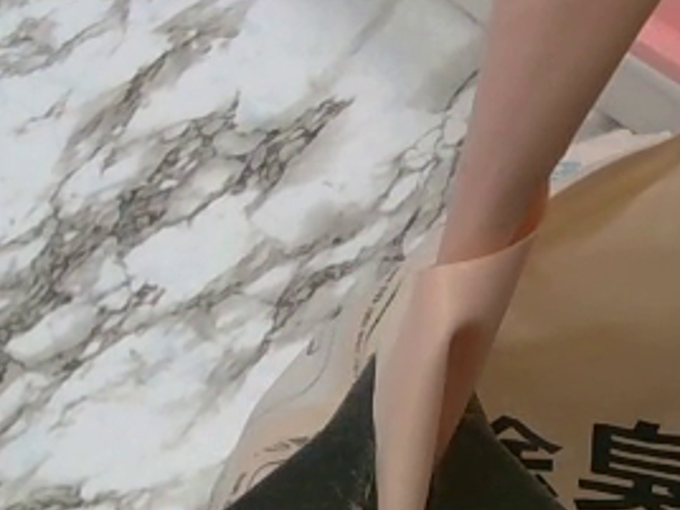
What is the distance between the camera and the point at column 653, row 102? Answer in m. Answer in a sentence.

From where the picture was taken, the point at column 653, row 102 is about 0.355 m away.

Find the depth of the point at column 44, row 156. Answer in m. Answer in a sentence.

The point at column 44, row 156 appears at a camera distance of 0.498 m.

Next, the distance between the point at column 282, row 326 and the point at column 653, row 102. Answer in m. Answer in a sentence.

The real-world distance between the point at column 282, row 326 and the point at column 653, row 102 is approximately 0.171 m.

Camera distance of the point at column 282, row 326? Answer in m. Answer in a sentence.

The point at column 282, row 326 lies at roughly 0.412 m from the camera.

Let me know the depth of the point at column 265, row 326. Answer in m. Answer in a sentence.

The z-distance from the camera to the point at column 265, row 326 is 0.414 m.

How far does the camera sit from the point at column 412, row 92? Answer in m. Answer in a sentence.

The camera's distance to the point at column 412, row 92 comes out to 0.462 m.

